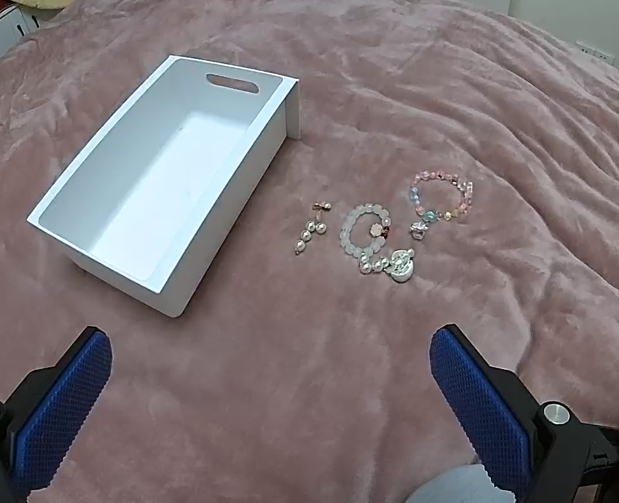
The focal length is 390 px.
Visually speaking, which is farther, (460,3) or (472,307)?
(460,3)

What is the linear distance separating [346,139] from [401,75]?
18.3 centimetres

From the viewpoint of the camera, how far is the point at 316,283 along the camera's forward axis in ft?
1.30

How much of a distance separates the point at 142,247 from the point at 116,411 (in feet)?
0.64

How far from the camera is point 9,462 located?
0.177ft

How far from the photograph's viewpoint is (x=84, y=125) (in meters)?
0.53

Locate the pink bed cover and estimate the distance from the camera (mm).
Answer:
(325, 419), 325 mm

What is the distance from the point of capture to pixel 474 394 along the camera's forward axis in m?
0.09

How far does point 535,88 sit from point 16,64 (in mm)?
1236

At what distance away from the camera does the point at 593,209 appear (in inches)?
15.75

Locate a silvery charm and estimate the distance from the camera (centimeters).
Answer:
(401,264), 39.9 centimeters

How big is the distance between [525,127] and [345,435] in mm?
467

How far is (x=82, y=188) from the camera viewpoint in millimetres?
382

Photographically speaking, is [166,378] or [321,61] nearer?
[166,378]

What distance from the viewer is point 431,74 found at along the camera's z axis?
1.868ft

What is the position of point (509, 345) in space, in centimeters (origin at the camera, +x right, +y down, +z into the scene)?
(19.4, 9.3, 33.8)

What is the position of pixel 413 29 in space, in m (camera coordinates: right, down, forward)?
(0.212, -0.418, 0.650)

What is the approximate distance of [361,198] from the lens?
45.1cm

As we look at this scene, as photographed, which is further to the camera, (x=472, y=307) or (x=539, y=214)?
(x=539, y=214)
